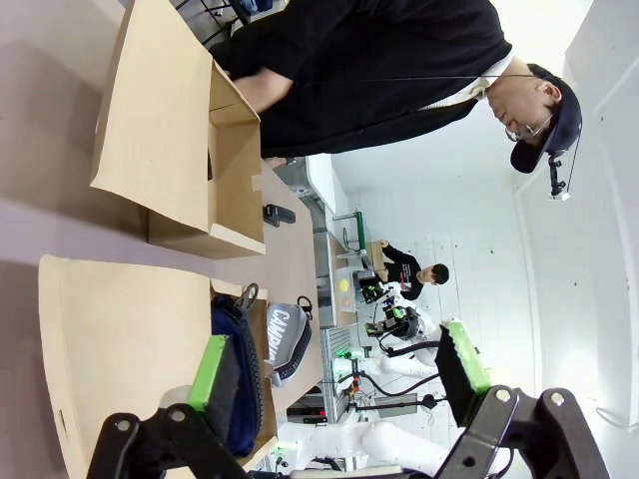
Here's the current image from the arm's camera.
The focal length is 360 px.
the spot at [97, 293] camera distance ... 0.25m
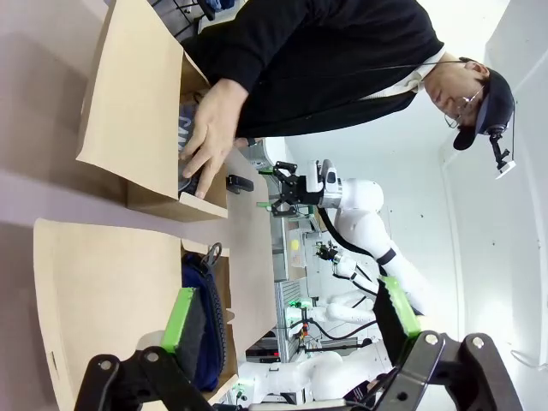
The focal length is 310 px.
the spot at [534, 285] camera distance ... 1.99m
